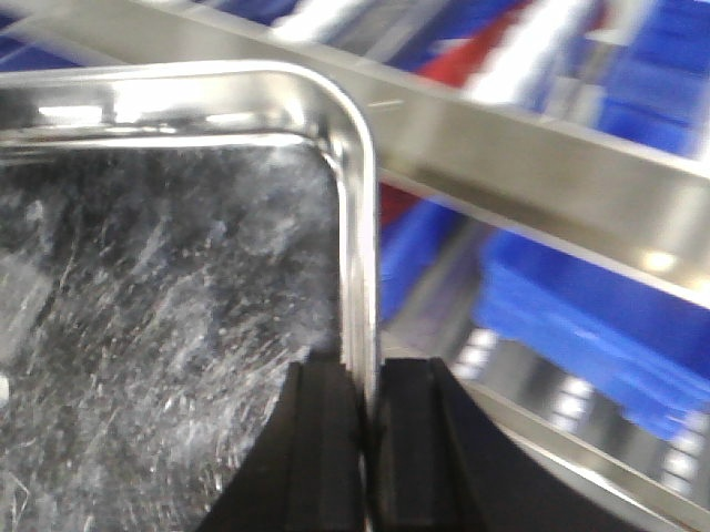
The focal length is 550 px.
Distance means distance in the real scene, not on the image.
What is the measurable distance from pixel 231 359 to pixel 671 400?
2.297ft

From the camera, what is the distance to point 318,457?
0.281ft

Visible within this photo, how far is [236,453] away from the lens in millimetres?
158

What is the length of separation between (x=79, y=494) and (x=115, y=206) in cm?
8.9

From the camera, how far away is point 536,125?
28.5 cm

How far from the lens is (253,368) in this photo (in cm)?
16.3

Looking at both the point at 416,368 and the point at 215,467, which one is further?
the point at 215,467

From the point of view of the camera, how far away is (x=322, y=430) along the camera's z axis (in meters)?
0.09

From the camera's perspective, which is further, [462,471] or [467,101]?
[467,101]

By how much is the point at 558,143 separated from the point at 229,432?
217 mm

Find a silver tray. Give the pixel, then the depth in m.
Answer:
[168, 334], 0.172 m

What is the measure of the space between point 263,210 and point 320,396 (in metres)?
0.08

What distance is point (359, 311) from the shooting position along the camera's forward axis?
0.13 m

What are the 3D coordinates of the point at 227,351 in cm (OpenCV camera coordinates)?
(-3.8, 3.1, 16.5)

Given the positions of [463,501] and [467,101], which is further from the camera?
[467,101]

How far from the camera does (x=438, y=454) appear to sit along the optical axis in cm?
8.8

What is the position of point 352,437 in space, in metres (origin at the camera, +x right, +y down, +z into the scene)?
(0.000, 0.032, 0.092)

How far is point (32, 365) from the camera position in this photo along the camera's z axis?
17.8 centimetres
